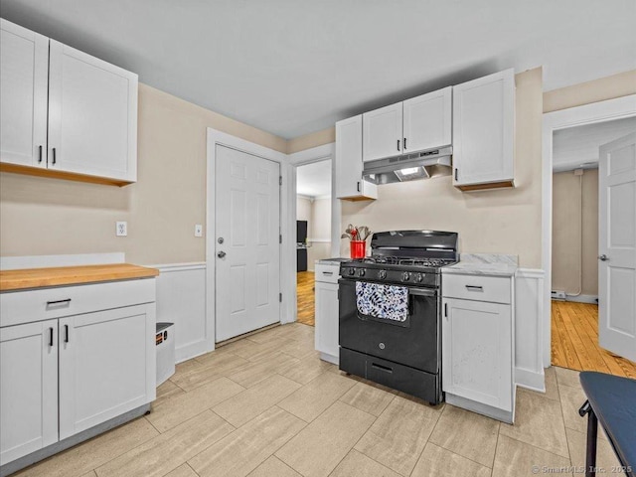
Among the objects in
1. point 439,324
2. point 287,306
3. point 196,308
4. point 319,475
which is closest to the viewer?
point 319,475

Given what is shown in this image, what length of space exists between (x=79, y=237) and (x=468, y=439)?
9.32 feet

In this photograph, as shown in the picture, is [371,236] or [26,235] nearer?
[26,235]

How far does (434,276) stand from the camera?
1.90 m

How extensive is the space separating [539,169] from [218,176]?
2872 millimetres

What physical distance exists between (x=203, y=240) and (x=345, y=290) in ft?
5.02

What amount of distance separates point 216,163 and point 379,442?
2.76 metres

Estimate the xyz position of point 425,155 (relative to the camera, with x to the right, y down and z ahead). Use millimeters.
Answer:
(902, -694, 2357)

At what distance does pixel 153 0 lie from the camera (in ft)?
5.11

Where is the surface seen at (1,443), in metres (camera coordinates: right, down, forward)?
(-1.47, 0.95, 1.31)

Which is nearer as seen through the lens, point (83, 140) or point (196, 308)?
point (83, 140)

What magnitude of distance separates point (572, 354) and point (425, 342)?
194 cm

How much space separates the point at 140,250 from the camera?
2363 millimetres

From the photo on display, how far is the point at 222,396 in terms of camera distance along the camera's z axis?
2.04 m

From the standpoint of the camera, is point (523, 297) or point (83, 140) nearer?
point (83, 140)

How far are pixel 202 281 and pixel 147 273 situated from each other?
3.37 ft

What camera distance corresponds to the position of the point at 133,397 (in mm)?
1721

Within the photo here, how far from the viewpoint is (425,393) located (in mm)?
1897

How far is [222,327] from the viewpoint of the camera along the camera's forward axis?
9.79ft

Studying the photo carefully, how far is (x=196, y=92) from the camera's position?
2.55 metres

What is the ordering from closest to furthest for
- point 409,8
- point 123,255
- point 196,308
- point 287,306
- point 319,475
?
point 319,475 → point 409,8 → point 123,255 → point 196,308 → point 287,306

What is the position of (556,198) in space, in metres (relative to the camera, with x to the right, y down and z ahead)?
(4.24, -0.72, 5.02)

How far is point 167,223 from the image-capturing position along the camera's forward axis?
8.39 feet
